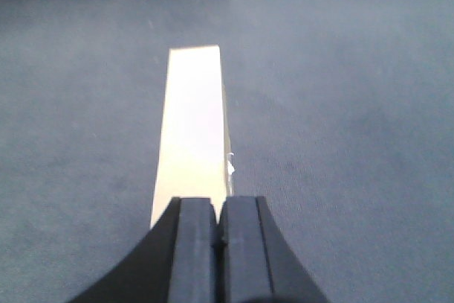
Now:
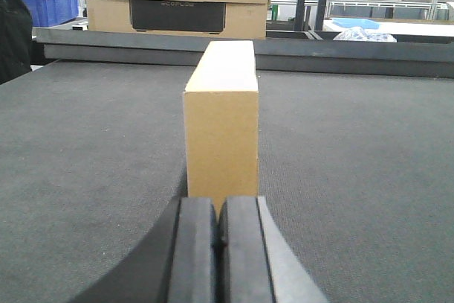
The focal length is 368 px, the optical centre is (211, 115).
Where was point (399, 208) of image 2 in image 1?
[373, 215]
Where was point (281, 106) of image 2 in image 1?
[258, 53]
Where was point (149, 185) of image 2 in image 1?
[132, 215]
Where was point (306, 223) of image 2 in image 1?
hidden
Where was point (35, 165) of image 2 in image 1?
[11, 198]
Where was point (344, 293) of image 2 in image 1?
out of view
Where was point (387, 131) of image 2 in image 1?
[368, 85]
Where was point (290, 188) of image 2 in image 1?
[270, 198]
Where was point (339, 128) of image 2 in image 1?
[319, 87]
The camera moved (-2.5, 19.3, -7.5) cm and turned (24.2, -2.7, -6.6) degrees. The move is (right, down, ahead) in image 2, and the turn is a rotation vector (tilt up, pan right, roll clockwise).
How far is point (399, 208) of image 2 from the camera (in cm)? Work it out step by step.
Match in image 1: (373, 215)
Lens distortion: small
Without the rotation = (373, 215) rotated by (-24.2, 2.7, 6.6) degrees = (414, 451)
Disparity in y = 451 - 208 = 243 px
Pixels from centre = 451 - 115 = 336 px
Depth = (focal length * move down - pixels from centre * move ahead) / disparity = (368 * 19.3 - 336 * (-7.5)) / 243 = (7102.4 - (-2520)) / 243 = 9622.4 / 243 = 39.6 cm
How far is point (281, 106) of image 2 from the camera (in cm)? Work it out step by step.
Match in image 1: (258, 53)
Lens distortion: small
Without the rotation = (258, 53) rotated by (-24.2, 2.7, 6.6) degrees = (275, 218)
Disparity in y = 218 - 106 = 112 px
Pixels from centre = 218 - 115 = 103 px
Depth = (focal length * move down - pixels from centre * move ahead) / disparity = (368 * 19.3 - 103 * (-7.5)) / 112 = (7102.4 - (-772.5)) / 112 = 7874.9 / 112 = 70.3 cm
